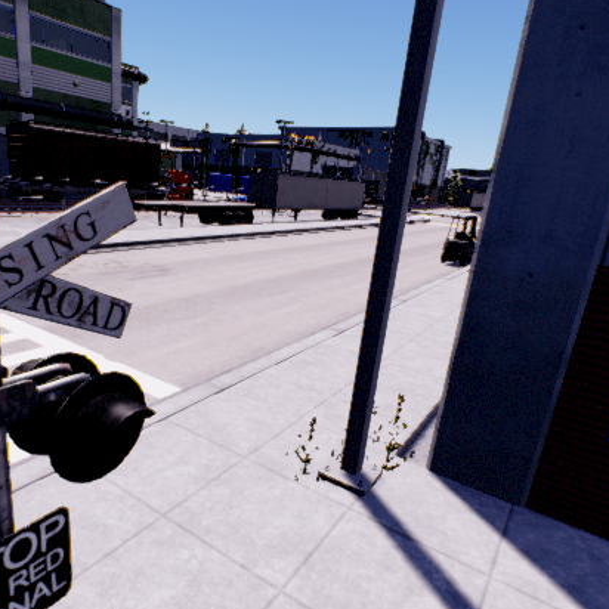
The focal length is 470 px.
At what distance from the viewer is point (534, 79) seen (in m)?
4.41

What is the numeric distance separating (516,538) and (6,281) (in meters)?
4.84

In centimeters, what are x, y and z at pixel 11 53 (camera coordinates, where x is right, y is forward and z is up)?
(-2018, 3090, 1714)

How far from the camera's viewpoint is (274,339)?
10024 millimetres

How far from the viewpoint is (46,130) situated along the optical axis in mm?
29044

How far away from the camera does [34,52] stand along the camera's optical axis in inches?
1272

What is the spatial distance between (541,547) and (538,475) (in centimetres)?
80

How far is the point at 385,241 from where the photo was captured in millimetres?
4437

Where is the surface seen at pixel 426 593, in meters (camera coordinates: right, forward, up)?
(0.93, 3.73, -2.26)

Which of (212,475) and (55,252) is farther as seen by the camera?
(212,475)

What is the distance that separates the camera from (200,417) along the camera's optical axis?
5.86 meters

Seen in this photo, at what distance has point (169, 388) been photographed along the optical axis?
7.13 m

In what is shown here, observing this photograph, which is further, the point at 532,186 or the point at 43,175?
the point at 43,175

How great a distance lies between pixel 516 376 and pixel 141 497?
379 cm

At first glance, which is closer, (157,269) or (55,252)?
(55,252)

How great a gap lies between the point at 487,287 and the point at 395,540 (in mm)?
2519

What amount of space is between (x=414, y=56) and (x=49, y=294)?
3.71m

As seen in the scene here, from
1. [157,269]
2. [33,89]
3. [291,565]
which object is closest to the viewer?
[291,565]

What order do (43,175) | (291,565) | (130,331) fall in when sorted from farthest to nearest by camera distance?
(43,175), (130,331), (291,565)

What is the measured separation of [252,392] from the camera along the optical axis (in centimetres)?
677

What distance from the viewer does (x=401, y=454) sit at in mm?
5975

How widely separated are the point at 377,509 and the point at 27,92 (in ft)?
126

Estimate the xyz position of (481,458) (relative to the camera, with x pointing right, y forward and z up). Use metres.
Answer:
(1.81, 5.14, -1.63)
